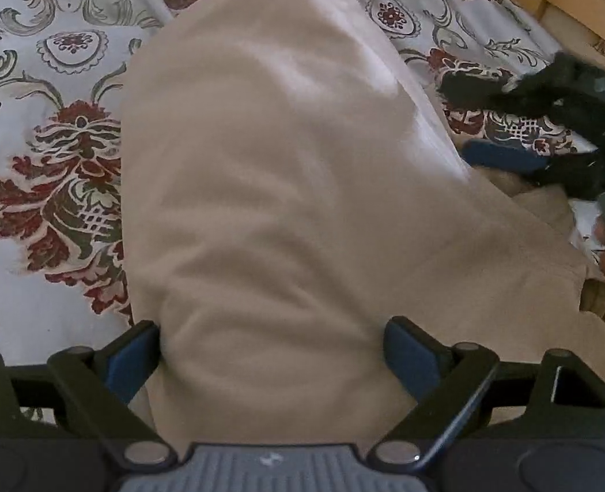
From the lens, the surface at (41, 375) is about 78 mm away.
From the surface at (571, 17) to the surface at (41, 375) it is 711 mm.
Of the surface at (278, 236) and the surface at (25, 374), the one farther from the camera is the surface at (278, 236).
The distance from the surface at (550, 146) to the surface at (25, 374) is 447 mm.
